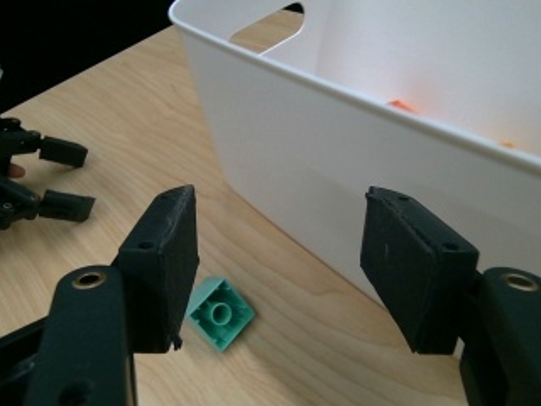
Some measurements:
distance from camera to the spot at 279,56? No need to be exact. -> Roughly 301mm.
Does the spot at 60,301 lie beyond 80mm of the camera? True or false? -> False.
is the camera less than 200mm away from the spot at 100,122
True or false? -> False.
